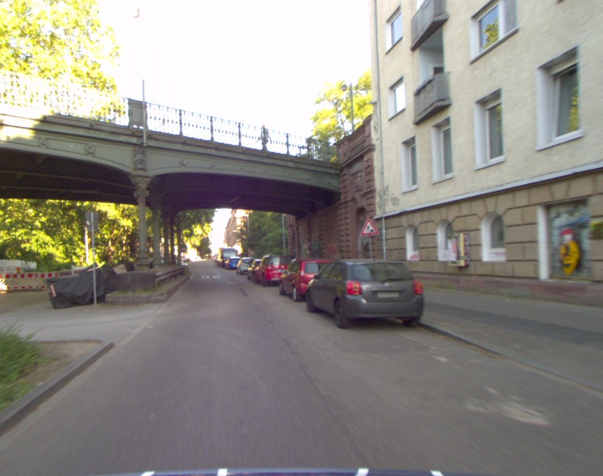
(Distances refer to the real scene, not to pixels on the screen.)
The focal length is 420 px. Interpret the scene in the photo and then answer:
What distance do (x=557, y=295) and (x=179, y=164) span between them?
13.0 meters

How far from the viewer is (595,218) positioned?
10.3 metres

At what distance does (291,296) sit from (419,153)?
726 cm

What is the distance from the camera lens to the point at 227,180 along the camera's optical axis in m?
21.2

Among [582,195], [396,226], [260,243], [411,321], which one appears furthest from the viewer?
[260,243]

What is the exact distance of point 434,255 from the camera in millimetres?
16116

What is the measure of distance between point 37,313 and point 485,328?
42.4ft

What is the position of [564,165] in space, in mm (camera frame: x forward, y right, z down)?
(11034, 5853, -1613)

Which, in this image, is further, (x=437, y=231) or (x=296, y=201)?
(x=296, y=201)

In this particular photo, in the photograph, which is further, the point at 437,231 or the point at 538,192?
the point at 437,231

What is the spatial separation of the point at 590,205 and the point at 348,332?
241 inches

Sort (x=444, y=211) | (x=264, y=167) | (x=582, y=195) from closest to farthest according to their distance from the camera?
(x=582, y=195) < (x=444, y=211) < (x=264, y=167)

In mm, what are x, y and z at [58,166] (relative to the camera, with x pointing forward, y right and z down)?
(15909, -10140, -3025)

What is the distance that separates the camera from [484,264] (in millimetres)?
13637

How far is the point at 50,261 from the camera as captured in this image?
31719 mm

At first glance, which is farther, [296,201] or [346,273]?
[296,201]

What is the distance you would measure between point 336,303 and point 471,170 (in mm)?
7670

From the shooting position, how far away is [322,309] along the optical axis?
1010cm

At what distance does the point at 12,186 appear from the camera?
17.3m

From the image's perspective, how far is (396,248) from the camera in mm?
18715

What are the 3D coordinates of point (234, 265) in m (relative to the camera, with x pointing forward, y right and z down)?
(45.64, -7.72, 3.10)

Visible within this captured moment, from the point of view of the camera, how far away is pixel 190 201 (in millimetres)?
24707

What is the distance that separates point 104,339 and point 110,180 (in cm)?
1176
